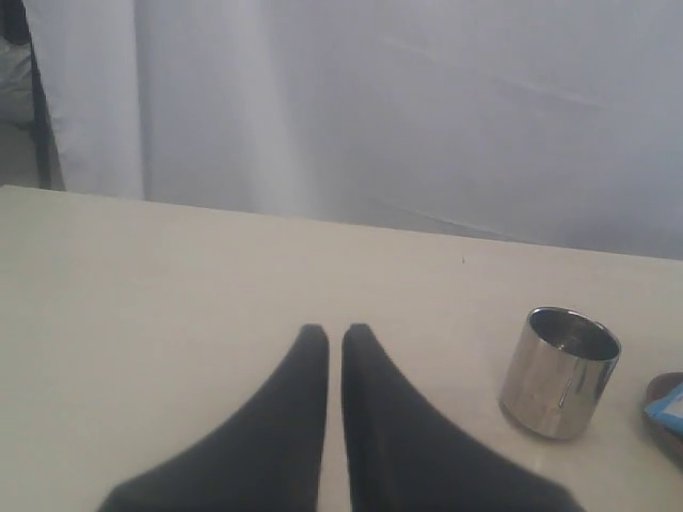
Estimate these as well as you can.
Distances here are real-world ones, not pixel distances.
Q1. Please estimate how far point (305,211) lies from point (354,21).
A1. about 32.0 centimetres

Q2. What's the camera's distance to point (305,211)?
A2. about 92.8 centimetres

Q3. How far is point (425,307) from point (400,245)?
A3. about 14.9 centimetres

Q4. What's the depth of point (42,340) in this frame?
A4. about 43.2 centimetres

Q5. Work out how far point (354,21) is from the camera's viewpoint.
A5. about 80.6 centimetres

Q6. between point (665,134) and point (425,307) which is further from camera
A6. point (665,134)

